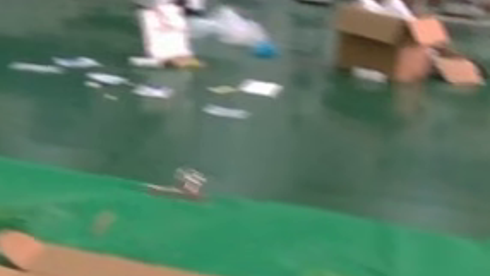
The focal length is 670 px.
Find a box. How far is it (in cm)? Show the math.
Pixel: (382, 43)
Endpoints: (337, 35), (428, 52)
Size in the image = √((428 − 337)² + (52 − 35)²) = 93 px
True size ≈ 57.0 cm
Distance = focal length × true size / size in the image = 670 × 57.0 / 93 = 410.6 cm
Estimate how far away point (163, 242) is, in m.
0.665
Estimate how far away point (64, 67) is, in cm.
373.5
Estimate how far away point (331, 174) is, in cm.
282.7
